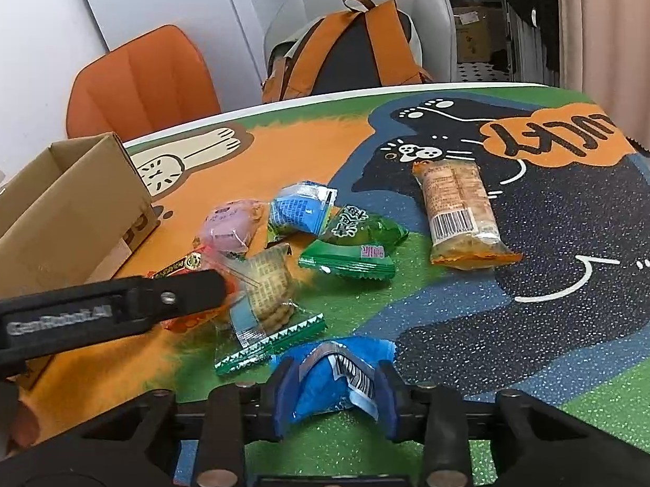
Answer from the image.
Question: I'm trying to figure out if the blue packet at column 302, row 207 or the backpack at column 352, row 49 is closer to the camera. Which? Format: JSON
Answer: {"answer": "blue packet"}

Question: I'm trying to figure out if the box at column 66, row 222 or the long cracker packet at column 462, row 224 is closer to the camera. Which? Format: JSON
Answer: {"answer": "long cracker packet"}

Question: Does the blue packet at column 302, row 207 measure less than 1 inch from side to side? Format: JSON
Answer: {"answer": false}

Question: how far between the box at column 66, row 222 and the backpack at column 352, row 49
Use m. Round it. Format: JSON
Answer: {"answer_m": 0.63}

